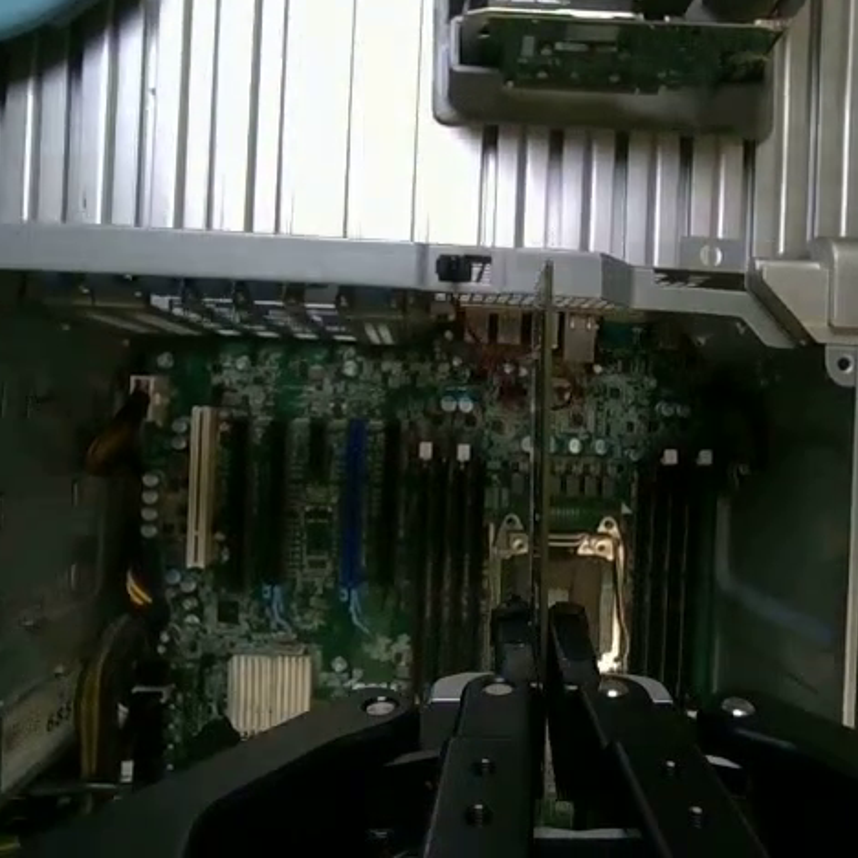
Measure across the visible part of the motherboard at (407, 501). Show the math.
Physical size ≈ 31.6 cm
Opposite edges: (140, 559), (697, 440)
Apparent size = sqrt((697 - 140)^2 + (559 - 440)^2) = 570 px
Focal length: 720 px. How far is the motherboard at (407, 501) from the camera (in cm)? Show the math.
Distance = focal length * physical size / apparent size = 720 * 31.6 / 570 = 39.9 cm
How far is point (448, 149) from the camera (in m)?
0.422
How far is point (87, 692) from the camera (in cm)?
30.9
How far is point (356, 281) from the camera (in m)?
0.253
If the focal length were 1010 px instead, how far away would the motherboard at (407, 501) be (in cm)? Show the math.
Distance = focal length * physical size / apparent size = 1010 * 31.6 / 570 = 56.0 cm
